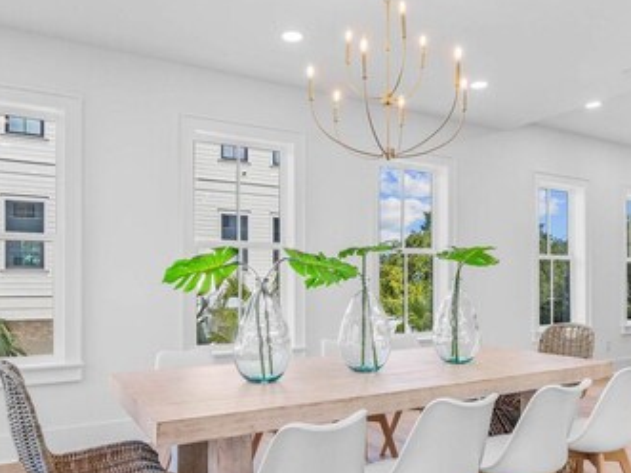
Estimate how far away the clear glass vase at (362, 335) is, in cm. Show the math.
Edges: (370, 288), (354, 371)
Actual size ≈ 37.1 cm
Size in the image = √((370 - 354)² + (371 - 288)²) = 85 px
Focal length ≈ 570 px
Distance from the camera = focal length × actual size / size in the image = 570 × 37.1 / 85 = 248.8 cm
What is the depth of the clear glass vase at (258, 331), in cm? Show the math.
Edges: (264, 277), (264, 383)
Actual size ≈ 41.9 cm
Size in the image = 383 - 277 = 106 px
Distance from the camera = focal length × actual size / size in the image = 570 × 41.9 / 106 = 225.3 cm
